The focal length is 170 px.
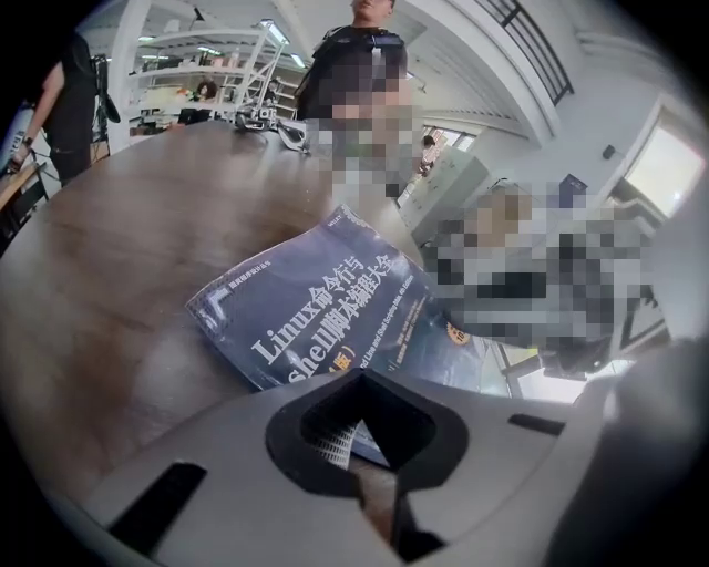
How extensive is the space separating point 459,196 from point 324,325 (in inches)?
119.60

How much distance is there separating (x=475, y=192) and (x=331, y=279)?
10.240 ft

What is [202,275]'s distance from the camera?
0.125 metres

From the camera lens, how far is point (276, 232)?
0.656 feet

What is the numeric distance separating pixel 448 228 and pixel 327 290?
2.578 m

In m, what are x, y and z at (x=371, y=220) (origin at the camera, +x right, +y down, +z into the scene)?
(0.032, -0.139, 0.348)

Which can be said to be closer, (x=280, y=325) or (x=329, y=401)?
(x=329, y=401)

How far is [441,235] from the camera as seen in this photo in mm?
2238

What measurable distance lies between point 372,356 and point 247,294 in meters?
0.109

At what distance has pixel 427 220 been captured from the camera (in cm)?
259.9

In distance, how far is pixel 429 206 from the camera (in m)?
2.506

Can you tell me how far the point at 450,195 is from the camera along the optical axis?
223.7 cm

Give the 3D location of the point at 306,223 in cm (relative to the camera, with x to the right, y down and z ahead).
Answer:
(-7.7, -9.4, 23.9)

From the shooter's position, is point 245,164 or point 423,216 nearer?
point 245,164

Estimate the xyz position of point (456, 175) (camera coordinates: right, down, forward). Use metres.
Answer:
(1.507, -1.654, 2.040)

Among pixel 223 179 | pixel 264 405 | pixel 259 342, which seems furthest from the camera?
pixel 223 179

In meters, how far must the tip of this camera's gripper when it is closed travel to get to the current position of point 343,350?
0.019

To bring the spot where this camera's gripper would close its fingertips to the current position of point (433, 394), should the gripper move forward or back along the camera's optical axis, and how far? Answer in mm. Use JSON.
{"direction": "back", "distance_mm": 41}

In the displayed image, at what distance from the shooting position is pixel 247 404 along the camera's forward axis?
61mm

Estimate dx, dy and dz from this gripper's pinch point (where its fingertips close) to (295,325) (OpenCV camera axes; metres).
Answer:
(-0.055, -0.023, 0.011)

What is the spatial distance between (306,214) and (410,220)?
3.067 meters

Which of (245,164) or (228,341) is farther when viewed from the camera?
(245,164)

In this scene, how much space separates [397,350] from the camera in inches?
5.38

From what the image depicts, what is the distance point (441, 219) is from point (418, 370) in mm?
3022

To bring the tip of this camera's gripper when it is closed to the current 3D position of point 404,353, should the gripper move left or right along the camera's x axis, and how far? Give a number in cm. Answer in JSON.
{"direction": "right", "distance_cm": 3.5}

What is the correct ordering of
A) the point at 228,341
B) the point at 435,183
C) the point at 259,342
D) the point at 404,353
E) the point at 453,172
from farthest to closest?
the point at 435,183 > the point at 453,172 > the point at 404,353 > the point at 259,342 > the point at 228,341

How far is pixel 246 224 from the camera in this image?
183mm
